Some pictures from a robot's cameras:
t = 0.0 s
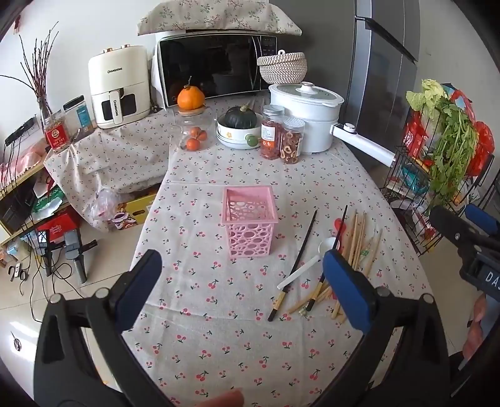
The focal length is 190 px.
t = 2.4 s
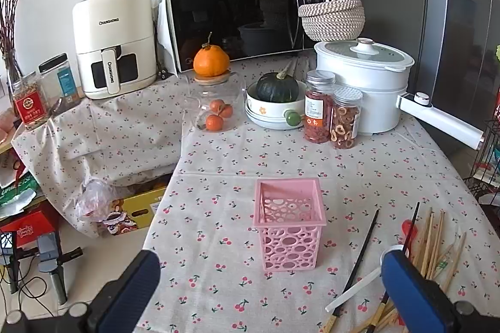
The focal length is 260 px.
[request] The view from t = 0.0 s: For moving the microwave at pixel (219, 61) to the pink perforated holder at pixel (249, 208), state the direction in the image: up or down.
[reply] down
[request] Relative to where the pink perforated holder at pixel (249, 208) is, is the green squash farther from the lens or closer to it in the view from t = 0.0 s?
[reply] farther
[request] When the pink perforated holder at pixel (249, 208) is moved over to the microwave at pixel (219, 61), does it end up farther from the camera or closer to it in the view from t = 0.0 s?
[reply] farther
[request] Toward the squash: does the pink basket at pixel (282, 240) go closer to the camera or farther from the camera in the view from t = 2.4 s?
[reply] farther
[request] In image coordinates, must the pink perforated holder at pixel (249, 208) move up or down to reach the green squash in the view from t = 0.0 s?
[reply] up
